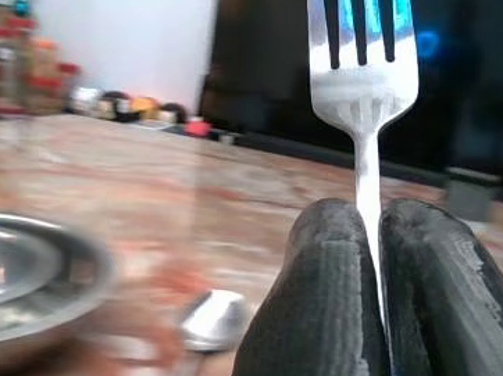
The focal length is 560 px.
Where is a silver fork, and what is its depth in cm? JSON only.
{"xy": [356, 99], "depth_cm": 11.7}
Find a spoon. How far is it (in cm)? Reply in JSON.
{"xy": [214, 321], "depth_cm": 33.1}
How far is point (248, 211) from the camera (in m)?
0.636
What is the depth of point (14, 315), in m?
0.273
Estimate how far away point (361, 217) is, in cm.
9.8
